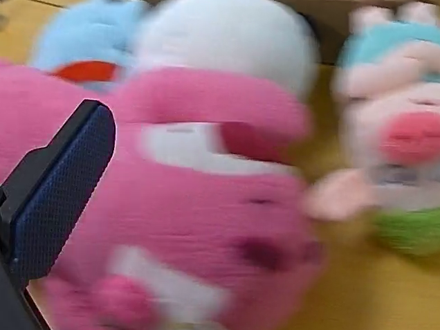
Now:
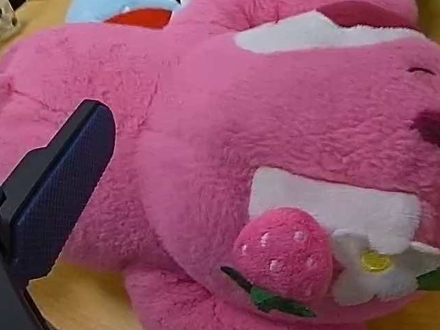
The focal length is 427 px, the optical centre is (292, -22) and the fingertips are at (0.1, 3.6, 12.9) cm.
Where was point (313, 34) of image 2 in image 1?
[191, 154]
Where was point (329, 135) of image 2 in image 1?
[176, 237]
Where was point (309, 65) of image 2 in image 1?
[179, 181]
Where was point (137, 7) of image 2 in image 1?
[92, 59]
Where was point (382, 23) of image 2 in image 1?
[251, 152]
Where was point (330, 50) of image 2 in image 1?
[197, 172]
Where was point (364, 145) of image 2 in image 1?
[196, 250]
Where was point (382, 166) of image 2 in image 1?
[203, 267]
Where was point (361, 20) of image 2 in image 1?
[238, 145]
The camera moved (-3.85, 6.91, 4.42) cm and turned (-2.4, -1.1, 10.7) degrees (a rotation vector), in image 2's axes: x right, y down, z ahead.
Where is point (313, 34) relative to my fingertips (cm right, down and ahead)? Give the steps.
In image 1: (191, 154)
Lens distortion: too large to triangulate
Depth ≈ 17.0 cm
Right of the camera = (x - centre x) * depth / focal length = (313 - 292) * 17.0 / 427 = 0.8 cm
Down from the camera = (y - centre y) * depth / focal length = (34 - (-22)) * 17.0 / 427 = 2.2 cm
Offset = (right, down, depth) - fingertips = (0.8, 2.2, 17.0) - (0.1, 3.6, 12.9) = (0.7, -1.4, 4.1) cm
Would the fingertips close on that exact spot? no
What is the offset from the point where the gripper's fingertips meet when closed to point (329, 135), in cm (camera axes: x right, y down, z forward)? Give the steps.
In image 1: (176, 237)
Lens distortion: too large to triangulate
Depth ≈ 12.9 cm
Right of the camera ≈ 1.2 cm
Down from the camera ≈ 5.0 cm
Offset = (right, down, depth) - fingertips = (1.2, 5.0, 12.9) - (0.1, 3.6, 12.9) = (1.1, 1.4, 0.0) cm
Would the fingertips close on that exact spot? maybe
